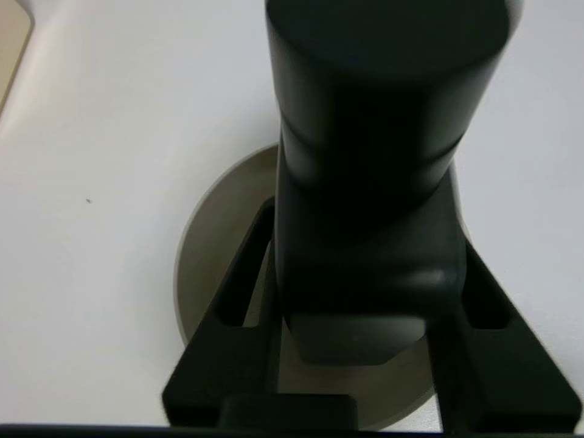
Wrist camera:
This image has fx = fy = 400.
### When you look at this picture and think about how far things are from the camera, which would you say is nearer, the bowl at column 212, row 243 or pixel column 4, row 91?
bowl at column 212, row 243

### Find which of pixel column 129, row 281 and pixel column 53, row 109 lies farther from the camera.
pixel column 53, row 109

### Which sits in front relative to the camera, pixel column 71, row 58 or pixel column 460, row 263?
pixel column 460, row 263

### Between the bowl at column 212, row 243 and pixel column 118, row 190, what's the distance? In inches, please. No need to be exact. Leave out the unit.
4

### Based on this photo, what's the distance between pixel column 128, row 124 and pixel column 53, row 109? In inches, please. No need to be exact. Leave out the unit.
2

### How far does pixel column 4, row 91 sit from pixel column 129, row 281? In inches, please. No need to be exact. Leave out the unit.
6

